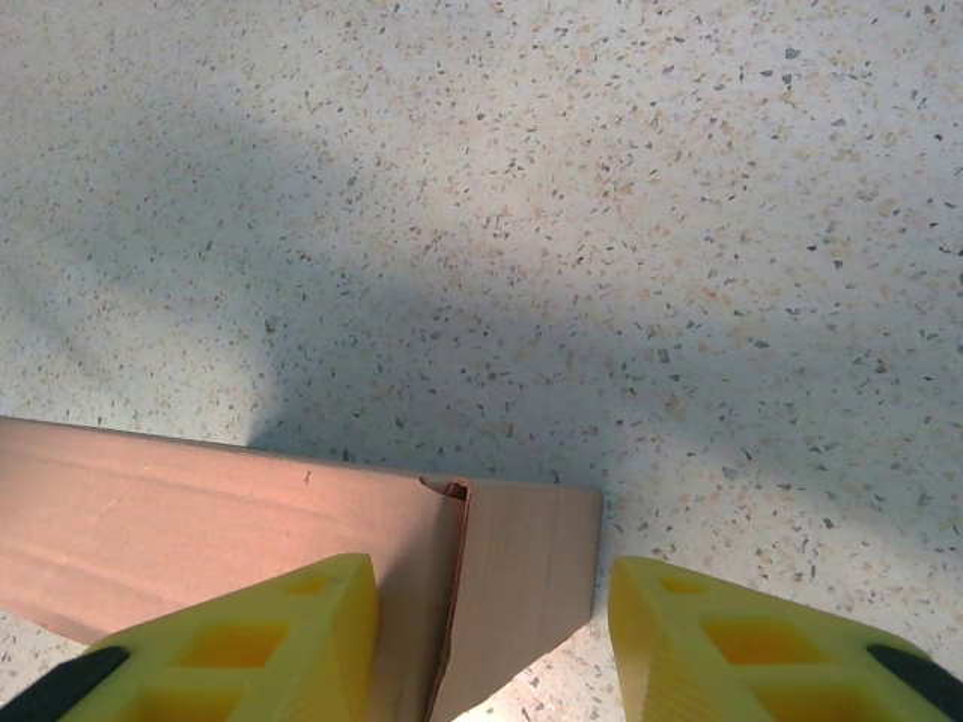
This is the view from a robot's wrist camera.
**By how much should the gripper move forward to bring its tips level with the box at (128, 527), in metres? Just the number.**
0.030

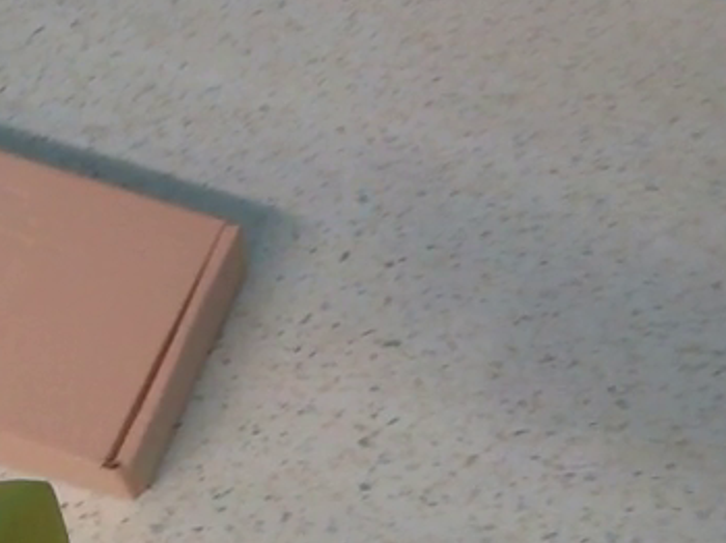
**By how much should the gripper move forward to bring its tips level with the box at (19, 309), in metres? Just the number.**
0.178

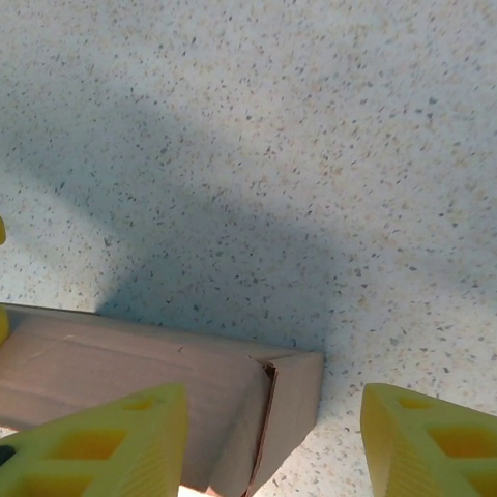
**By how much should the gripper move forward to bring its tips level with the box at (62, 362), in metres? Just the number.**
0.035

